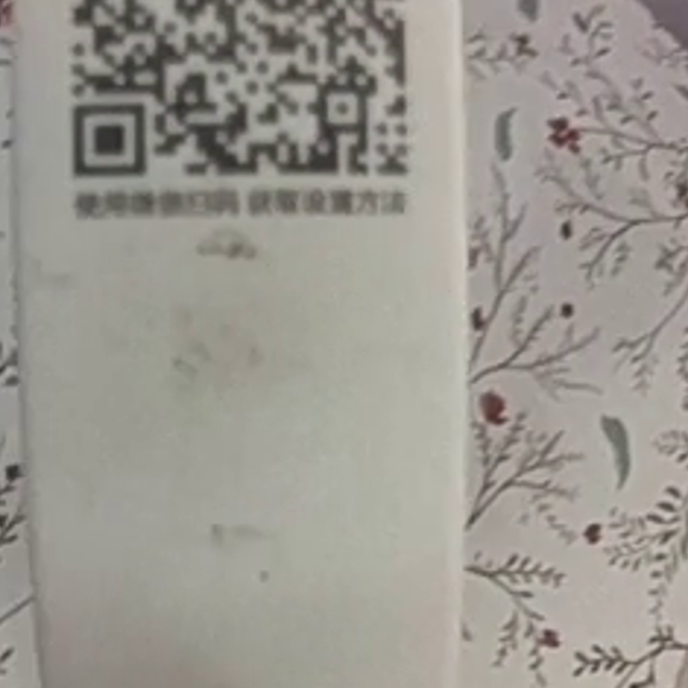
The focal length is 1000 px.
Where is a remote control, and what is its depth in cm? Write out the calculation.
Pixel: (238, 367)
Opposite edges: (21, 409), (466, 409)
Size in pixels = 466 − 21 = 445 px
Real size ≈ 3.5 cm
Depth = focal length × real size ÷ size in pixels = 1000 × 3.5 ÷ 445 = 7.9 cm
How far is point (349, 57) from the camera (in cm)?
7.5
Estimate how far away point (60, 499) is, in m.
0.076
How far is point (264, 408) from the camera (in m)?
0.076
